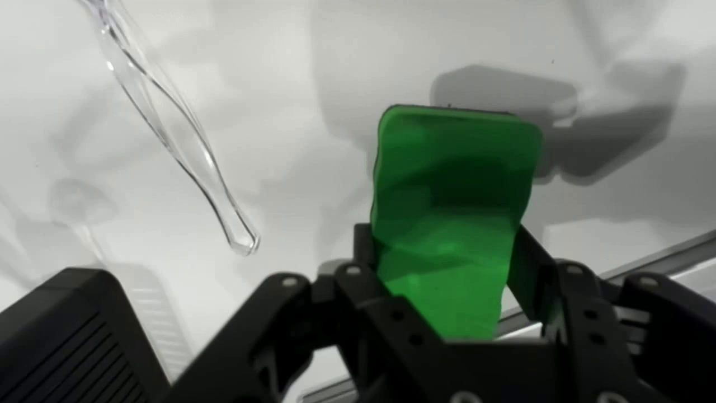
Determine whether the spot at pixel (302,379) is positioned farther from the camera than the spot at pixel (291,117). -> Yes.
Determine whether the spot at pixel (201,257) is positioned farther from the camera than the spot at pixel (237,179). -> Yes.
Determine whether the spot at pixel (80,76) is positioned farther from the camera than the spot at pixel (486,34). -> Yes.
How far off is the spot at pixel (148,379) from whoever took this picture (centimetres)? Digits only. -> 32.7
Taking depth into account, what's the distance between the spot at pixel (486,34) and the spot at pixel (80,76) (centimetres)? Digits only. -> 21.6
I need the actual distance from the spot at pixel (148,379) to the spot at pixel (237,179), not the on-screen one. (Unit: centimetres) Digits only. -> 20.8
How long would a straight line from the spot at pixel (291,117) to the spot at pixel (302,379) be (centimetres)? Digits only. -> 18.8
